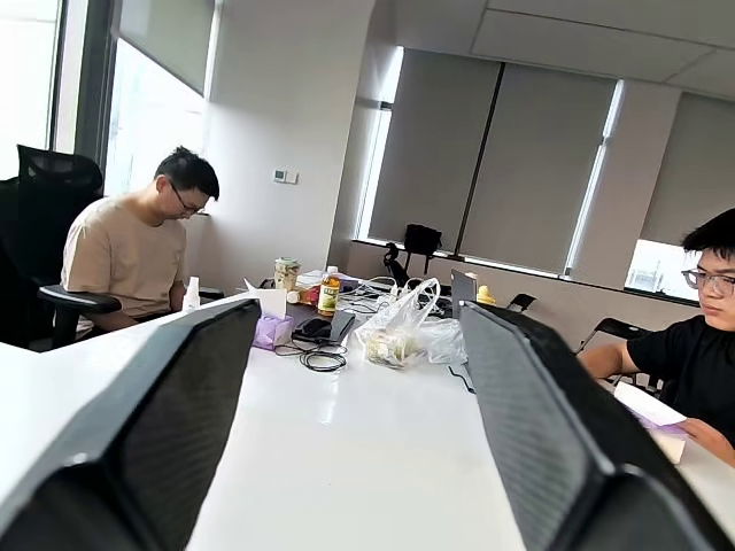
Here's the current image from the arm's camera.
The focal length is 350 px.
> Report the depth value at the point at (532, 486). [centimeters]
About 6.4 cm.
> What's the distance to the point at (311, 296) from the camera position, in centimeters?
119.5 cm from the camera.
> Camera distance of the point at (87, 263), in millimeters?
Close to 1103 mm.
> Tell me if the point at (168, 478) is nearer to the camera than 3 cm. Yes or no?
no
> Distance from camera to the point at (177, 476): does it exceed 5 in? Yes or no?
no
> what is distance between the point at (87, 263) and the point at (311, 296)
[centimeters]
They're about 70.8 cm apart.
